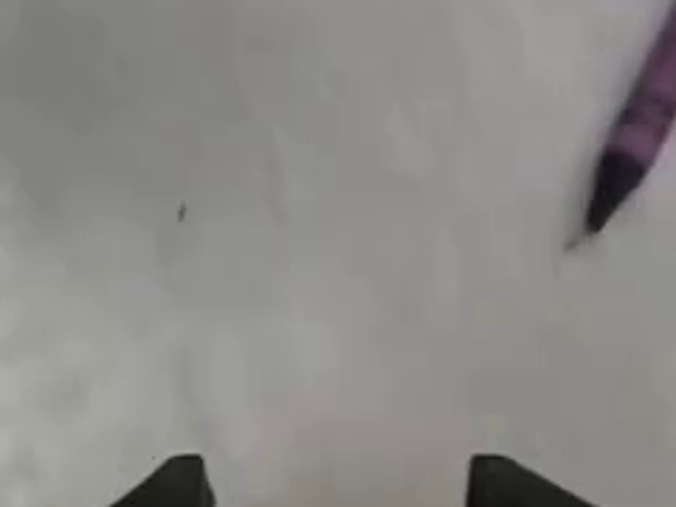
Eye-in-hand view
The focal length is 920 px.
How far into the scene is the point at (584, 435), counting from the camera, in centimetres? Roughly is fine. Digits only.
15
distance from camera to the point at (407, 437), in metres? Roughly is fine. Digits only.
0.15
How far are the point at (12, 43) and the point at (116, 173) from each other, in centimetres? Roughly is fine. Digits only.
4
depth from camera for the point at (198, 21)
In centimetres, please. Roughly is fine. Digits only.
18
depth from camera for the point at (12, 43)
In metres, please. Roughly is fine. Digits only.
0.18
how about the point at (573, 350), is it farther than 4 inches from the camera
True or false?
true
